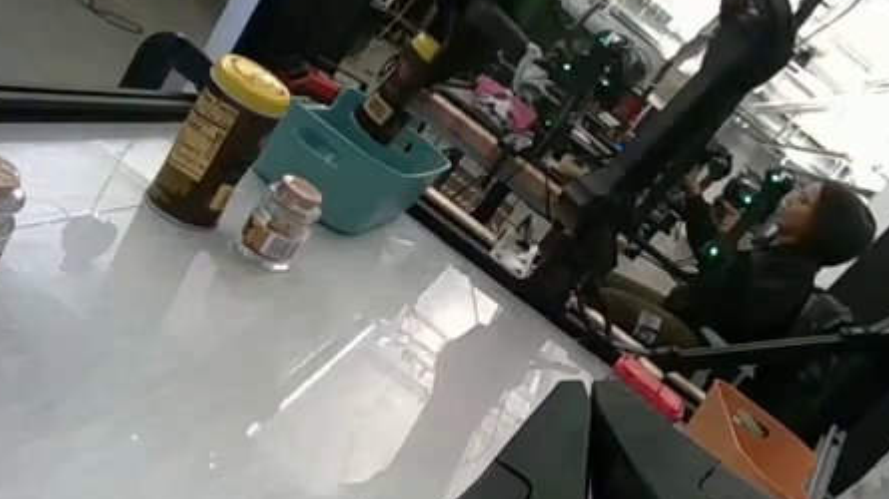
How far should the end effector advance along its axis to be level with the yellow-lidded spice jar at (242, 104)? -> 0.326 metres.
